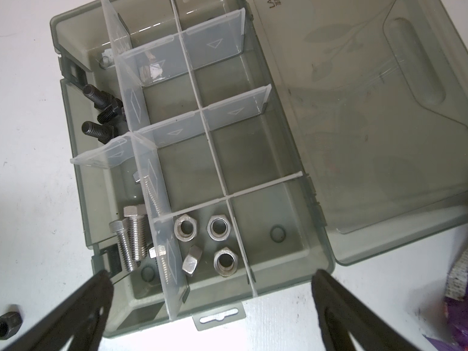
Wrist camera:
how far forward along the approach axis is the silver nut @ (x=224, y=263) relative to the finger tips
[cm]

About 8.0 cm.

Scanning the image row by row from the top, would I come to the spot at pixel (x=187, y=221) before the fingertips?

Yes.

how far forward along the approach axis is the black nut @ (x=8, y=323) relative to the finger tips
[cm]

About 6.2 cm.

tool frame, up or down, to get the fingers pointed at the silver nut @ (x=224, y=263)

The gripper should go down.

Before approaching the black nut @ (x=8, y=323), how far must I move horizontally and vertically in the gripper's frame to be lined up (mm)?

Move 214 mm to the left and 148 mm down.

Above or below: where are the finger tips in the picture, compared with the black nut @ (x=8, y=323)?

In the picture, the finger tips are above the black nut @ (x=8, y=323).

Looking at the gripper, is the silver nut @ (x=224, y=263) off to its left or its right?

Right, I think.

